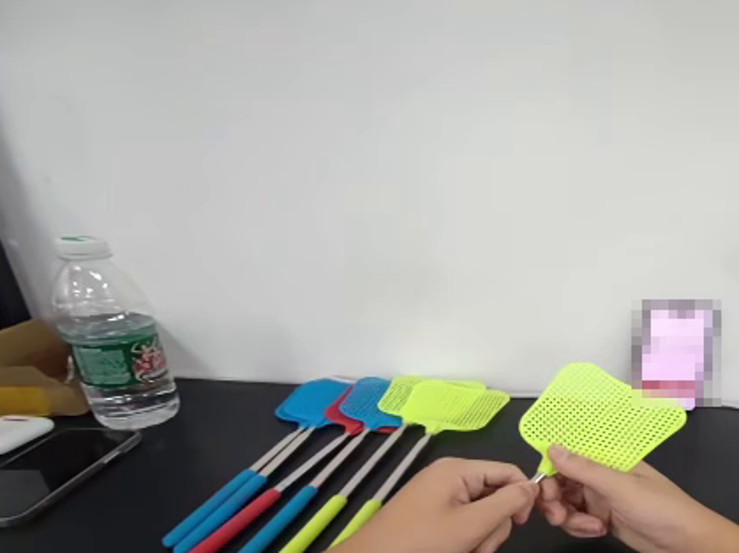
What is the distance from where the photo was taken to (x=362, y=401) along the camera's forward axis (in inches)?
24.16

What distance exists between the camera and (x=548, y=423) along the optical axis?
1.186ft

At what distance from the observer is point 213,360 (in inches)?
28.73

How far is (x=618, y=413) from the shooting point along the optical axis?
35.4 centimetres

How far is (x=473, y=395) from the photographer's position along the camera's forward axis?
604mm

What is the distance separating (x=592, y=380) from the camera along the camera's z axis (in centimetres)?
38.1

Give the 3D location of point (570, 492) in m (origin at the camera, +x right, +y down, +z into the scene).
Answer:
(0.130, 0.198, 0.351)

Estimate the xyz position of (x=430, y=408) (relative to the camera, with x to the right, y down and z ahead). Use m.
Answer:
(0.058, 0.177, 0.582)

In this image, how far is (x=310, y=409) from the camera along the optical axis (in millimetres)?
607

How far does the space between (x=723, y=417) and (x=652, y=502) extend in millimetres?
346

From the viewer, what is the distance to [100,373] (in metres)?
0.590

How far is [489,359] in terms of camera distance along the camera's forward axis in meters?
0.617

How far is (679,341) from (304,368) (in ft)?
1.388

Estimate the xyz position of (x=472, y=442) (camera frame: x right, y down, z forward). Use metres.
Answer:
(0.089, 0.205, 0.514)
